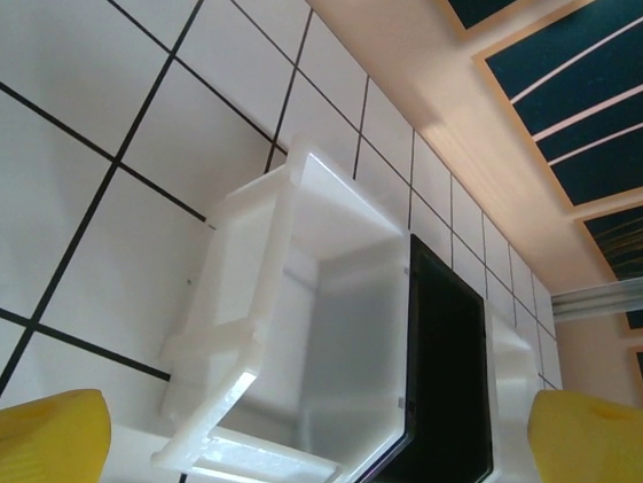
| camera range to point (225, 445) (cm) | 20.6 |
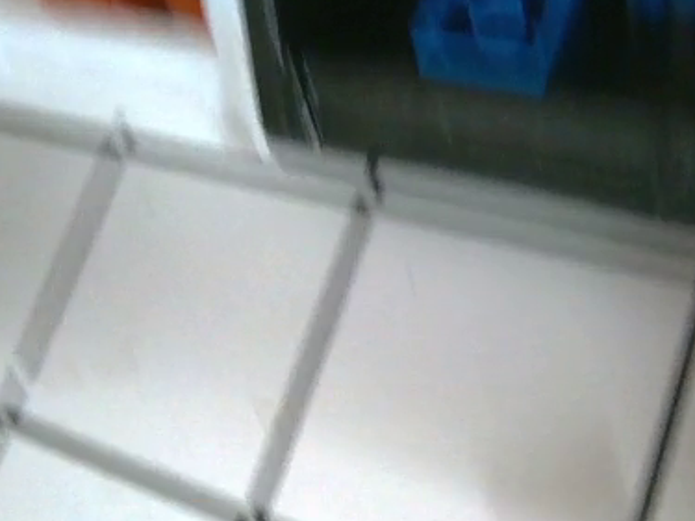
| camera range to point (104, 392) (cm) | 23.8 |
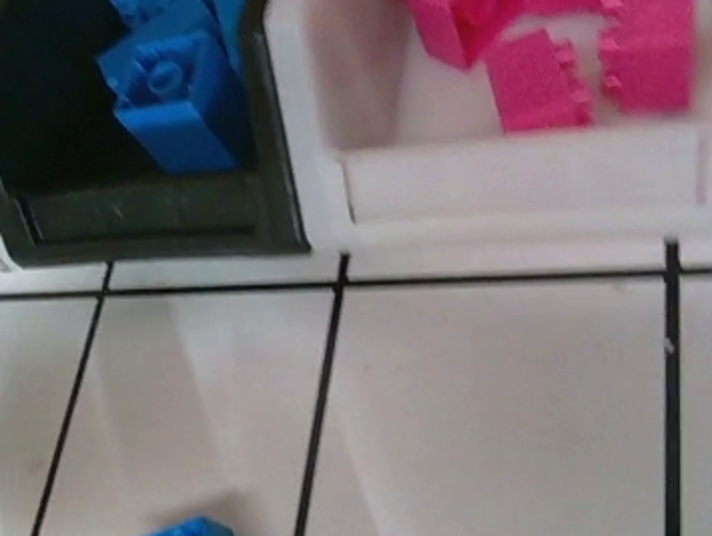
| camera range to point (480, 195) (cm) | 21.9 |
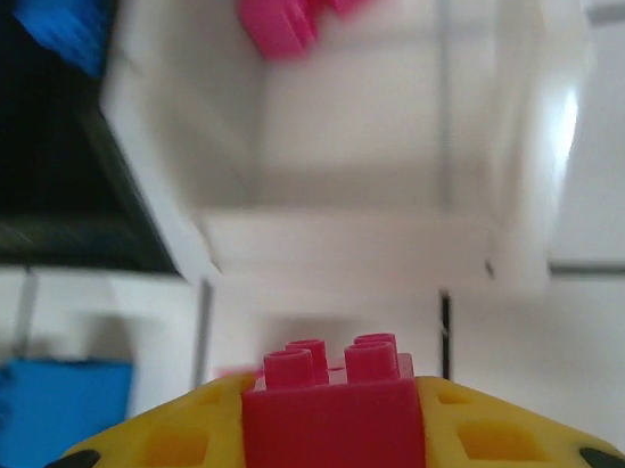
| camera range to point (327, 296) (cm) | 17.9 |
